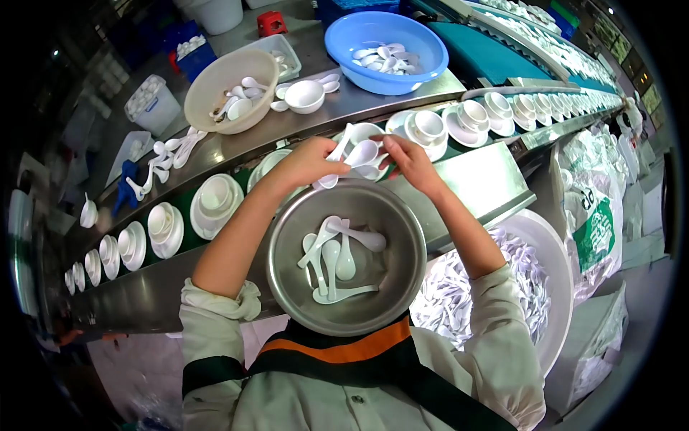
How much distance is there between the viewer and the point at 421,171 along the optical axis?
0.322m

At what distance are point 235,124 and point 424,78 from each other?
465 mm

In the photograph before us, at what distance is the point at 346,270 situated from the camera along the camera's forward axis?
0.399m

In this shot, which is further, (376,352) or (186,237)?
(186,237)

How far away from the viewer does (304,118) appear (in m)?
0.559

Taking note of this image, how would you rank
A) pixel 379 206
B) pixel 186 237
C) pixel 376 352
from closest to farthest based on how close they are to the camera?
pixel 376 352 → pixel 379 206 → pixel 186 237

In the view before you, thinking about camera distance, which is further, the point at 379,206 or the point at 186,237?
the point at 186,237

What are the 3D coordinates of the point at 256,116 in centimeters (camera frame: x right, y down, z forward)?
(-20.6, -20.8, 47.3)

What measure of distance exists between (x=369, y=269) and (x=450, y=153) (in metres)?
0.364

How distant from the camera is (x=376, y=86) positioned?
20.93 inches

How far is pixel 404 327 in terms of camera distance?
0.247 m

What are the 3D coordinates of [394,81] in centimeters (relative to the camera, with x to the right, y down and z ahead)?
(12.4, -29.1, 45.9)

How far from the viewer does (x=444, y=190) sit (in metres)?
0.315

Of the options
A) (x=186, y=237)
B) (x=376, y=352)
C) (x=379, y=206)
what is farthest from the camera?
(x=186, y=237)

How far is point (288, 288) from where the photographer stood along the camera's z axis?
378 mm

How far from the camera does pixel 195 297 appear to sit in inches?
8.65

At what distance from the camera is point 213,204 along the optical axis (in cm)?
47.2

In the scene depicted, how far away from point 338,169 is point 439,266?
24.12 inches

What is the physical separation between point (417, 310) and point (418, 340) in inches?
23.90

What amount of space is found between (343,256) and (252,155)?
351mm

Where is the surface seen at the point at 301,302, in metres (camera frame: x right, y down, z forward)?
(-0.076, 0.183, 0.377)

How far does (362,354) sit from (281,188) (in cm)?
23.2
